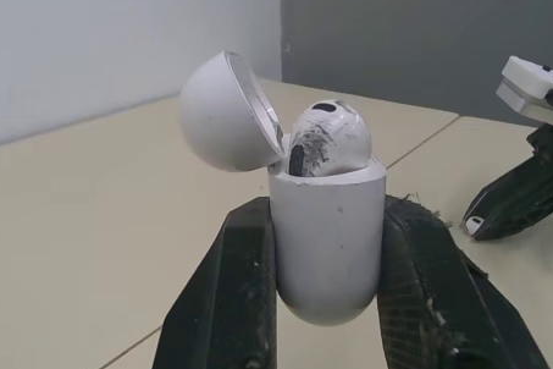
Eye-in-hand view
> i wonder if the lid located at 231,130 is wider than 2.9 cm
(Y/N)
N
